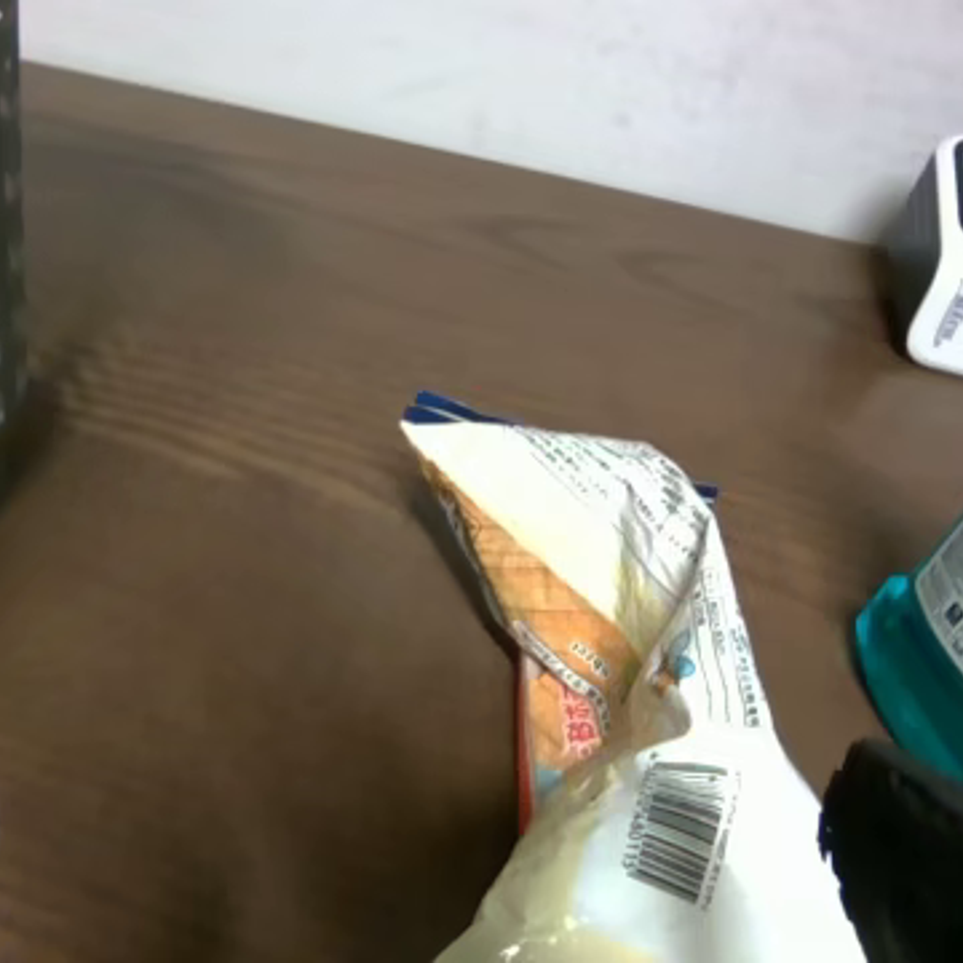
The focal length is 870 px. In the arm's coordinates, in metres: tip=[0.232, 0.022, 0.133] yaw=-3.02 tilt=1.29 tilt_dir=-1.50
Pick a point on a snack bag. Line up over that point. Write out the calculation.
Snack bag: pixel (613, 589)
Spot straight below the gripper: below the image
Gap right in the image ≈ 0.072 m
Gap up in the image ≈ 0.107 m
Image right, in the arm's axes = (cos(yaw), sin(yaw)) = (cos(-3.02), sin(-3.02)) = (-0.993, -0.121)
Image up, in the arm's axes = (-sin(yaw), cos(yaw)) = (0.121, -0.993)
Move = gap right × image right + gap up × image up = 0.072 × (-0.993, -0.121) + 0.107 × (0.121, -0.993) = (-0.059, -0.115) m
Target = tip + move = (0.232, 0.022) + (-0.059, -0.115) = (0.173, -0.093) m
Length of the move = √((-0.059)² + (-0.115)²) = 0.129 m
Lined up before moving (within 0.02 m)? 0.129 ≥ 0.02, so no
